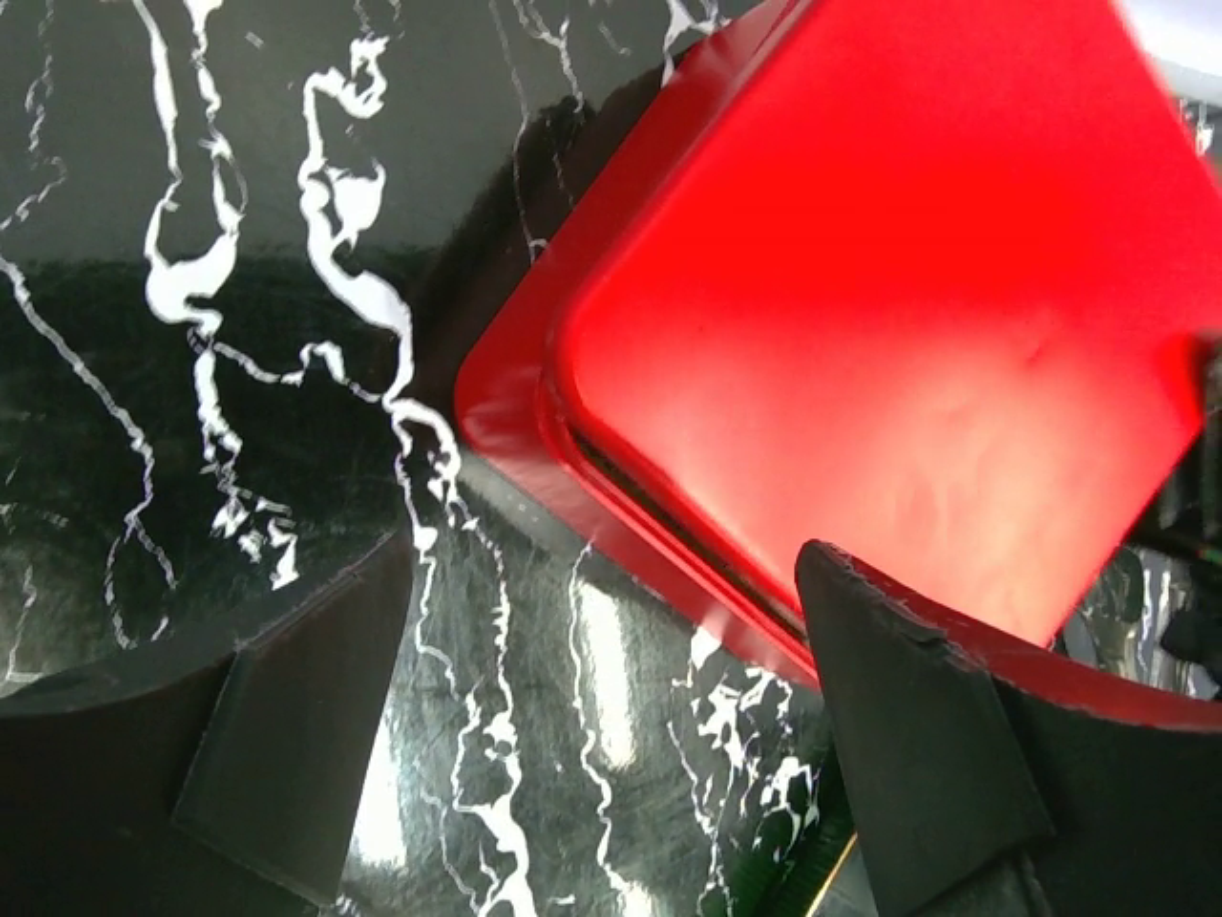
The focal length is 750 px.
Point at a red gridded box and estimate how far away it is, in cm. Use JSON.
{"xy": [881, 297], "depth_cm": 18.5}
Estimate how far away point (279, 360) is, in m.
0.196
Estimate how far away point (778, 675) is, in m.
0.306
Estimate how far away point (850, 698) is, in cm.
12.3
